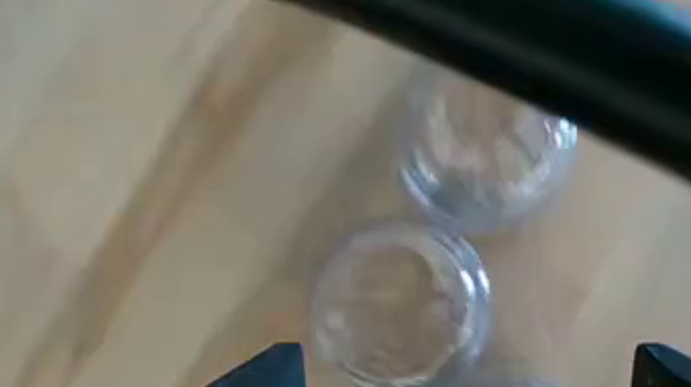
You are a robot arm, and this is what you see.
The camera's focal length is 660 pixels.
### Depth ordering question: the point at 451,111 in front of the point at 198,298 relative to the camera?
yep

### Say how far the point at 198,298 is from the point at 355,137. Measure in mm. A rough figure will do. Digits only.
66

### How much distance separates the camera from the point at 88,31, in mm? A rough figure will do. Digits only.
220

